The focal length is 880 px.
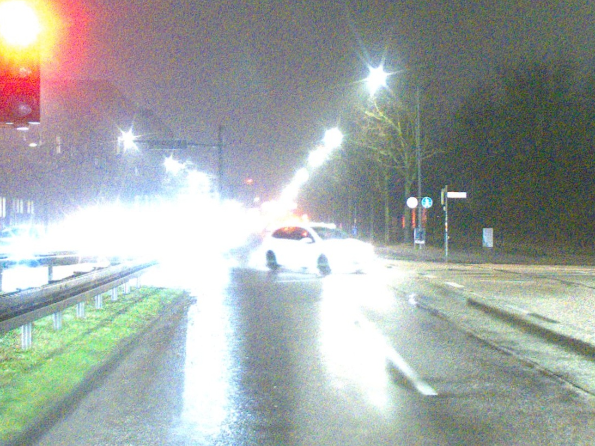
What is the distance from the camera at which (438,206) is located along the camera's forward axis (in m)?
52.8

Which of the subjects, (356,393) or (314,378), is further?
(314,378)

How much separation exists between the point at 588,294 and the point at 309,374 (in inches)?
462

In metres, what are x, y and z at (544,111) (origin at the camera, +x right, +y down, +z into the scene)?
(19.53, -8.36, 69.62)

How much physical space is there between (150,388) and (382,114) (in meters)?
50.1

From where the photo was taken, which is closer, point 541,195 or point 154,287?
point 154,287

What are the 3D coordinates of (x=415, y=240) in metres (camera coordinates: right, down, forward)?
(7.10, 1.01, 52.99)

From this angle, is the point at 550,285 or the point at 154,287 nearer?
the point at 154,287

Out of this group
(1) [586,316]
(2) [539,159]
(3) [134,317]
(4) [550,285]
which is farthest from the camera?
(2) [539,159]

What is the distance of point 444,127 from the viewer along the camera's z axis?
53.7 metres

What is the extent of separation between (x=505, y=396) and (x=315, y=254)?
1957 centimetres

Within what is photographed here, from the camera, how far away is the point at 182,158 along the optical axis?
41830mm

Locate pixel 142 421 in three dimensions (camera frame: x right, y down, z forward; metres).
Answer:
(-1.28, 1.56, 7.24)

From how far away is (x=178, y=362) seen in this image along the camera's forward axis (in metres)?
10.1

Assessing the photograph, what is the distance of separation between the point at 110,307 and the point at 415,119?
45010mm

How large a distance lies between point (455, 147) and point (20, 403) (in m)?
49.3

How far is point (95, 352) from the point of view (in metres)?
9.37

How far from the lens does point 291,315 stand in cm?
1502

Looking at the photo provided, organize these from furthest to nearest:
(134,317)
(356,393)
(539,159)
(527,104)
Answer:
(527,104)
(539,159)
(134,317)
(356,393)

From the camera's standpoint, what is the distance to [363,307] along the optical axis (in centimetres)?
1668

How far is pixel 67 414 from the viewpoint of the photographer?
275 inches

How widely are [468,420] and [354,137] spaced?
5105 cm

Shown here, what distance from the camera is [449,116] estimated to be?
58.5m
